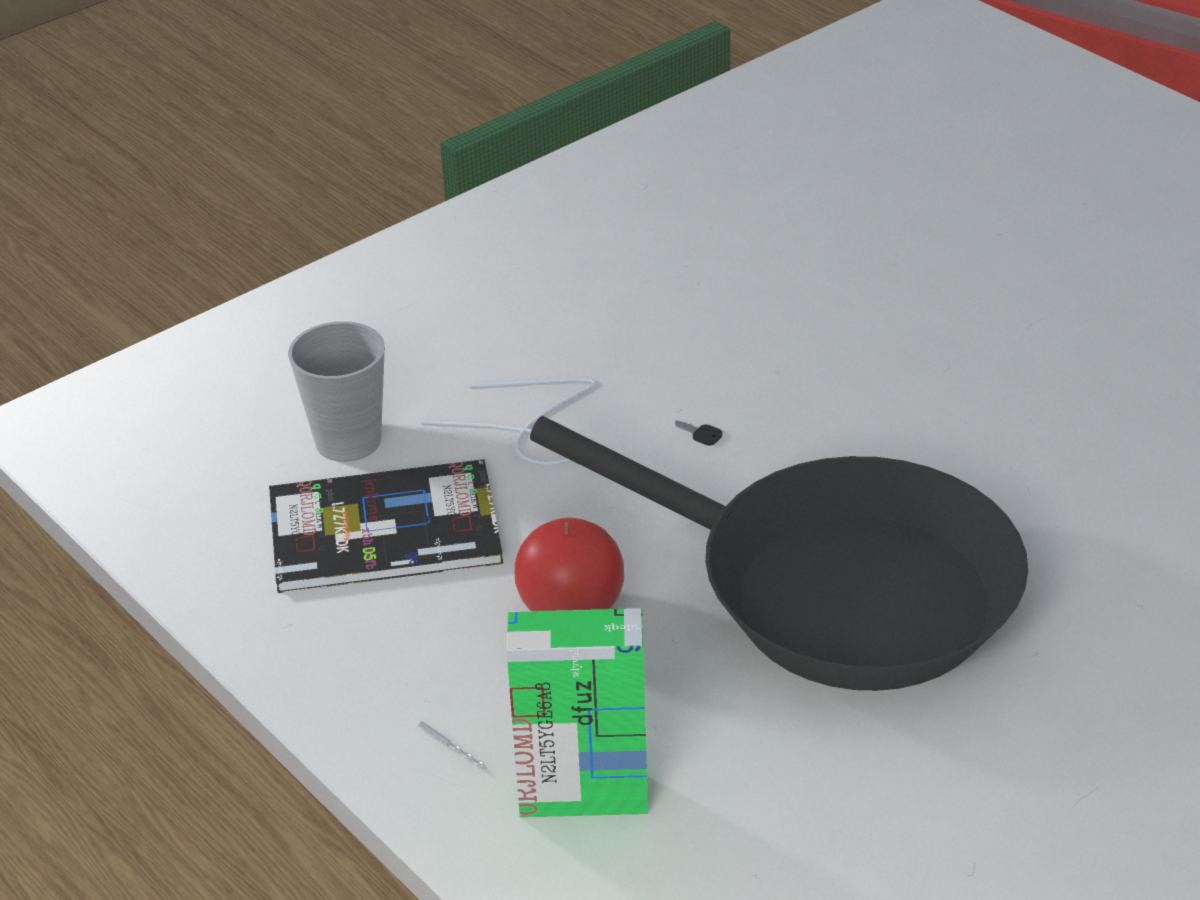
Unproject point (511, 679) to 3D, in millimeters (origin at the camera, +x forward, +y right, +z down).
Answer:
(1481, -58, 150)

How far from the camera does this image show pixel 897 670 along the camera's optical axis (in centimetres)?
160.8

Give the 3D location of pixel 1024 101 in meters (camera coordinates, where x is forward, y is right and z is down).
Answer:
(2.295, 0.429, -0.352)

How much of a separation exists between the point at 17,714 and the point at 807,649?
62.35 inches

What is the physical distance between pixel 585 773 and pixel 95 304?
7.679ft

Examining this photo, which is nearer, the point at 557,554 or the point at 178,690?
the point at 557,554

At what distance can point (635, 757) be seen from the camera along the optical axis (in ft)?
5.01

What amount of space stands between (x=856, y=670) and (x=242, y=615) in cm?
47.3

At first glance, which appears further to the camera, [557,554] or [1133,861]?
[557,554]

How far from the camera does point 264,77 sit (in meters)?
4.25

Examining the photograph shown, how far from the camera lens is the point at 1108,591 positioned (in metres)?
1.72

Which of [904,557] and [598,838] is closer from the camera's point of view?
[598,838]

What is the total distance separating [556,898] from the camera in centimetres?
150.8

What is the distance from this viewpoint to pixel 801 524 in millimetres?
1787

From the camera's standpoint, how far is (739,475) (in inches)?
72.69

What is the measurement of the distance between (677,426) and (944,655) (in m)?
0.38

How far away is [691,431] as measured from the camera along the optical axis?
1.89 m
